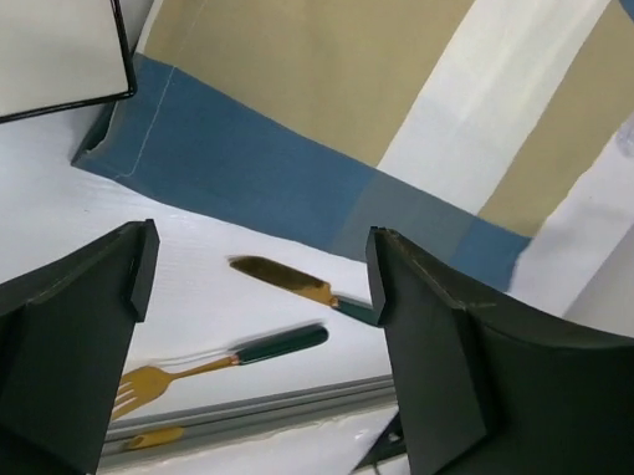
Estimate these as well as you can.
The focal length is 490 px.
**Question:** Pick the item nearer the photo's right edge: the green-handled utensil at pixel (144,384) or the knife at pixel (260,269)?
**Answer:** The knife

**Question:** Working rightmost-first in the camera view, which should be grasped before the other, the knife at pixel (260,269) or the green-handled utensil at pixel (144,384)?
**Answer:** The knife

